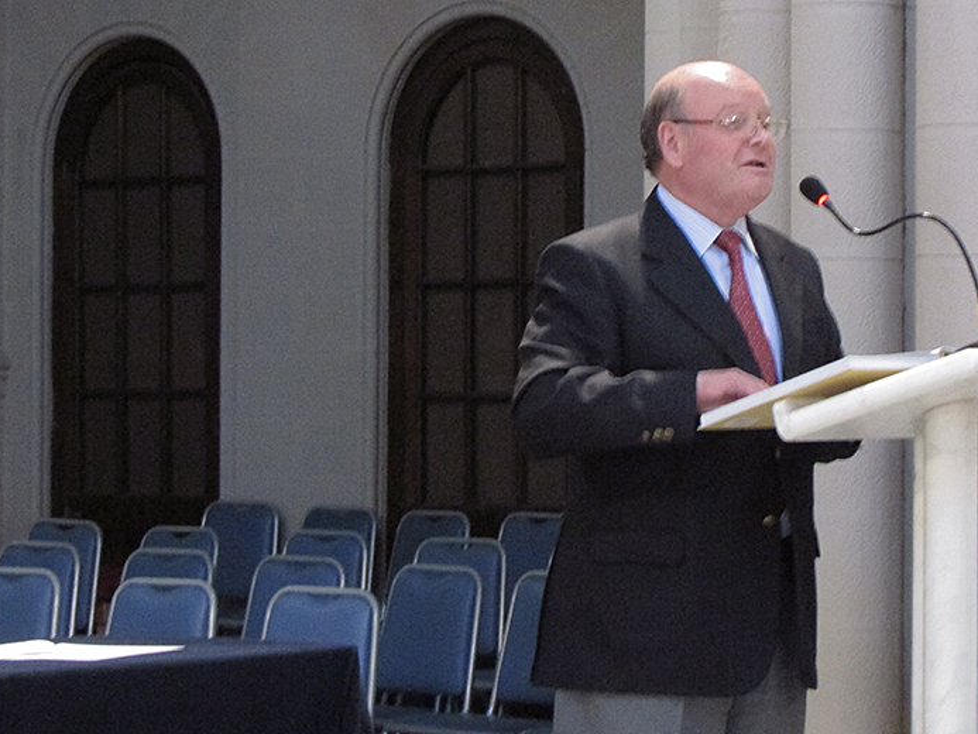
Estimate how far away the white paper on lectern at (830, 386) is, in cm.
388.8
